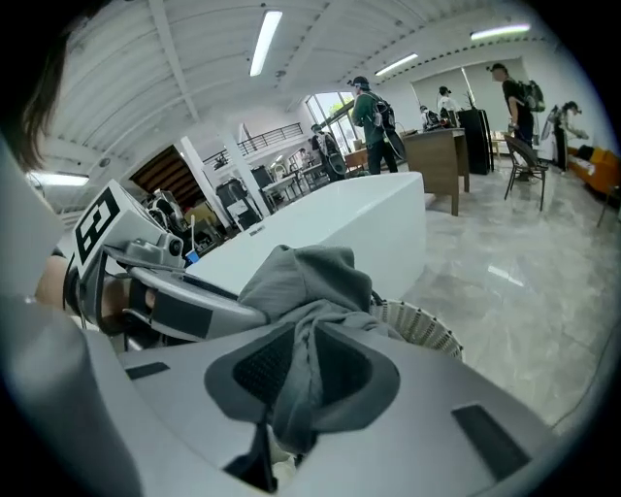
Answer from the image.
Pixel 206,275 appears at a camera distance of 80 cm.
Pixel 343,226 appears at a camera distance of 37 cm.
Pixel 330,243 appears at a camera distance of 36 cm.
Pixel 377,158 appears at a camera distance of 163 cm.
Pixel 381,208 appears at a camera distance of 41 cm.
